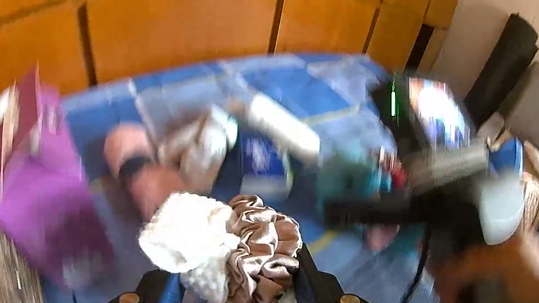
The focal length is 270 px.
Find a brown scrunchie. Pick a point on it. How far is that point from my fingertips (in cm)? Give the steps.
Where the fingertips would meet: pixel (238, 247), depth: about 13.1 cm
Brown scrunchie: pixel (261, 268), depth: about 10.0 cm
Forward = object depth - fingertip depth = 10.0 - 13.1 = -3.1 cm
Right of the fingertips: about 0.9 cm
Down from the fingertips: about 0.0 cm
Total distance = sqrt(forward^2 + right^2 + down^2) = sqrt((-3.1)^2 + 0.9^2 + 0.0^2) = 3.2 cm
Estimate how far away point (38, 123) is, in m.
0.097
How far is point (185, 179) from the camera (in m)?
0.271
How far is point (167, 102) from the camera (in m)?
0.360
